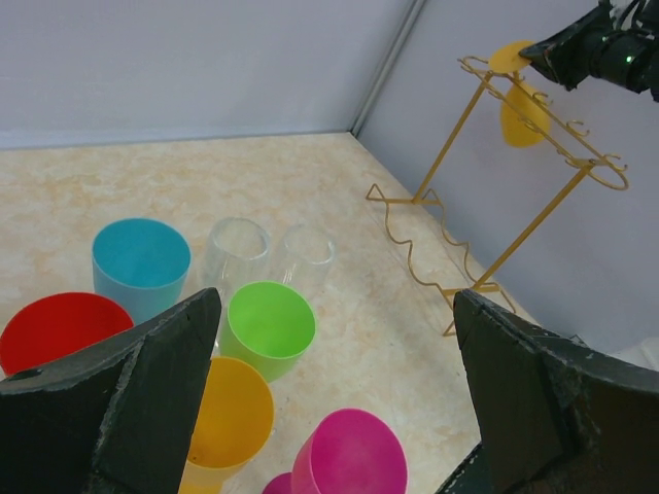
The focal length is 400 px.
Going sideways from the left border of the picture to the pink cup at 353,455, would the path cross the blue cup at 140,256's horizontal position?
Yes.
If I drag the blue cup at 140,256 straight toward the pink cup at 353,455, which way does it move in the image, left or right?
Right.
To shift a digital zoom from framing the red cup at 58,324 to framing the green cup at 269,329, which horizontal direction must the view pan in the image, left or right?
Right.
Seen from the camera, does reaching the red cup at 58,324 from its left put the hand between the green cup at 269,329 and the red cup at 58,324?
No.
